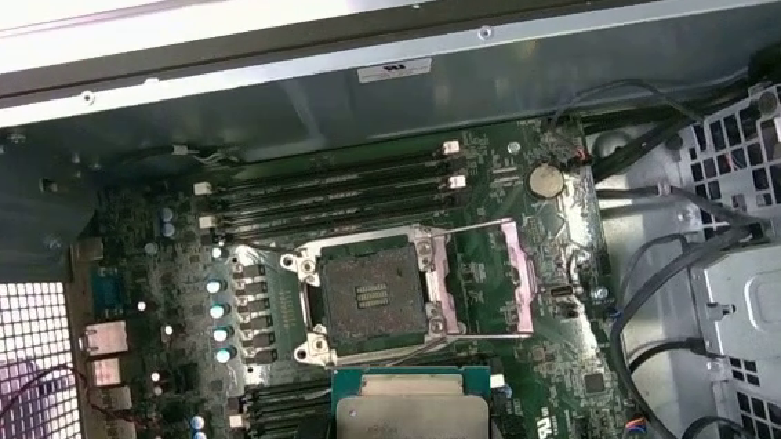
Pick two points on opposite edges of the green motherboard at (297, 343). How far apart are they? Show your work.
True size ≈ 28.6 cm
Opposite edges: (121, 368), (612, 300)
Apparent size = √((612 - 121)² + (368 - 300)²) = 496 px
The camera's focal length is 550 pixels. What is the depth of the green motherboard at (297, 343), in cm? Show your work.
Distance from the camera = focal length · true size / apparent size = 550 · 28.6 / 496 = 31.7 cm
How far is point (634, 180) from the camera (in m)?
0.35
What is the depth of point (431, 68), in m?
0.23
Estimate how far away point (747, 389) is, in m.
0.31
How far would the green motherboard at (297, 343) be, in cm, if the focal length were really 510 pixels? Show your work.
Distance from the camera = focal length · true size / apparent size = 510 · 28.6 / 496 = 29.4 cm
